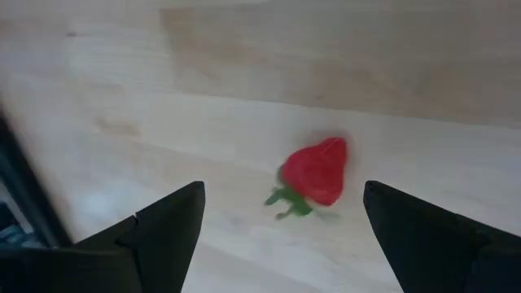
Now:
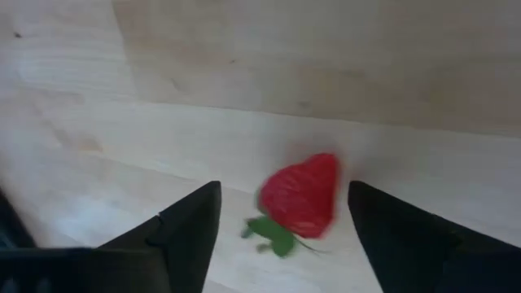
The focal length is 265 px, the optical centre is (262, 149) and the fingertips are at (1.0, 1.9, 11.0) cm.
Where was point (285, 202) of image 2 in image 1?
[303, 175]
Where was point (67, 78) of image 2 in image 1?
[112, 71]
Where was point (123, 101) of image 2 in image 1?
[161, 92]
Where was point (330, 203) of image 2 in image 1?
[341, 176]
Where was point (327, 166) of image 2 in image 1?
[338, 148]
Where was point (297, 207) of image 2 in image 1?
[313, 179]
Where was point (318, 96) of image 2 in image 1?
[331, 91]
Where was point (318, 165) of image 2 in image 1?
[330, 147]
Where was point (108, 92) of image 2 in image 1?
[149, 84]
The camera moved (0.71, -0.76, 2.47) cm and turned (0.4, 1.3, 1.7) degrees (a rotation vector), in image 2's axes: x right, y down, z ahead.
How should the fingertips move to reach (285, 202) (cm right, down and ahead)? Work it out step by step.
Same point in image 1: (303, 175)
Lens distortion: small
With the camera's turn undone = (303, 175) rotated by (-0.4, -1.3, -1.7) degrees = (298, 176)
Disparity in y = 176 − 202 = -26 px
Pixels from centre = 176 − 149 = 27 px
Depth = (focal length × move down − pixels from centre × move ahead) / disparity = (265 × (-0.76) − 27 × 2.47) / (-26) = (-201.4 − 66.69) / (-26) = -268.09 / (-26) = 10.3 cm
Right of the camera = (x − centre x) × depth / focal length = (285 − 262) × 10.3 / 265 = 0.9 cm
Down from the camera = (y − centre y) × depth / focal length = (202 − 149) × 10.3 / 265 = 2.1 cm
Offset = (right, down, depth) − fingertips = (0.9, 2.1, 10.3) − (1.0, 1.9, 11.0) = (-0.1, 0.2, -0.7) cm
Would closing now pinch that exact spot? yes
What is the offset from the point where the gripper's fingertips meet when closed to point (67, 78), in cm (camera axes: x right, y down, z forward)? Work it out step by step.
Same point in image 1: (112, 71)
Lens distortion: small
With the camera's turn undone = (112, 71) rotated by (-0.4, -1.3, -1.7) degrees = (102, 77)
Disparity in x = 102 − 67 = 35 px
Pixels from centre = 102 − 262 = -160 px
Depth = (focal length × move right − pixels from centre × move ahead) / disparity = (265 × 0.71 − (-160) × 2.47) / 35 = (188.15 − (-395.2)) / 35 = 583.35 / 35 = 16.7 cm
Right of the camera ≈ -12.5 cm
Down from the camera ≈ -4.5 cm
Offset = (right, down, depth) − fingertips = (-12.5, -4.5, 16.7) − (1.0, 1.9, 11.0) = (-13.5, -6.4, 5.7) cm
Would closing now pinch that exact spot? no
